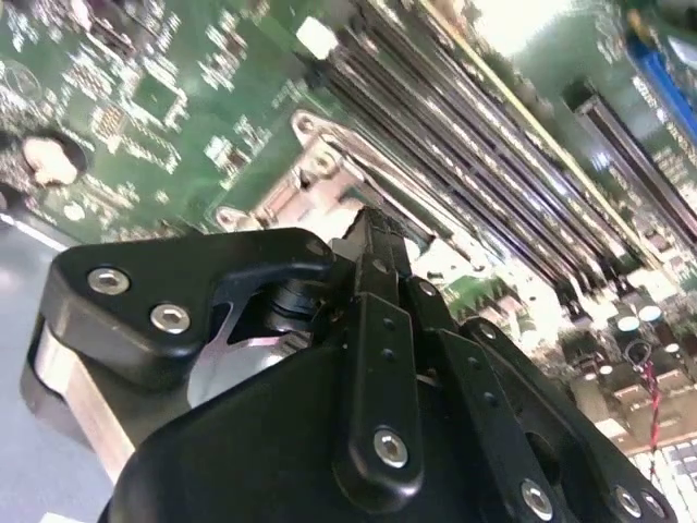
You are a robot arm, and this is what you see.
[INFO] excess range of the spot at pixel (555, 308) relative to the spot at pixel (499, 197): 36 millimeters
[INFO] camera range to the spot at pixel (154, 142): 163 millimeters
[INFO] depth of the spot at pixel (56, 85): 152 millimeters
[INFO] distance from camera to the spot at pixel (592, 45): 126 millimeters
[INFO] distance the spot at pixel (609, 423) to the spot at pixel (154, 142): 237 millimeters
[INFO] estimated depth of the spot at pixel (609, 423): 204 millimeters
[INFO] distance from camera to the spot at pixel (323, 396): 75 millimeters
